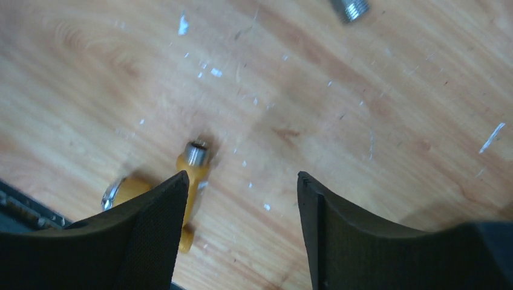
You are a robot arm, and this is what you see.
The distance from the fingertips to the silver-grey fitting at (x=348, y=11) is 5.0 inches.
